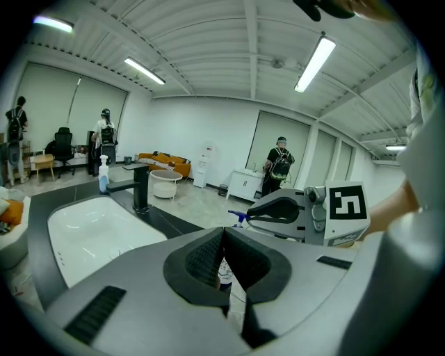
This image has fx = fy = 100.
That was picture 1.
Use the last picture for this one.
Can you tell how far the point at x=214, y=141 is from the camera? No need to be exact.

3.2 m.

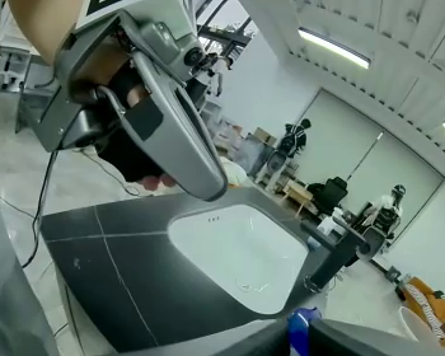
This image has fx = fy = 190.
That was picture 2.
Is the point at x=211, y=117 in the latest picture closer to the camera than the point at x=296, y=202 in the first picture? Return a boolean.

False

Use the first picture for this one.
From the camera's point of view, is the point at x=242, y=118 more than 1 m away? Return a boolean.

True

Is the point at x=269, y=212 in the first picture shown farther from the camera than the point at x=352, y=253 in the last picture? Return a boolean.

False

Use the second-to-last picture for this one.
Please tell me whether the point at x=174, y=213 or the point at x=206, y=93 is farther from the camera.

The point at x=206, y=93.

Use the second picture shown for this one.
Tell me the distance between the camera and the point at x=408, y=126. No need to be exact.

2.9 m.

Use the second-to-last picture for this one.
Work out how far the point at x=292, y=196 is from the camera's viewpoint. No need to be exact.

0.2 m.

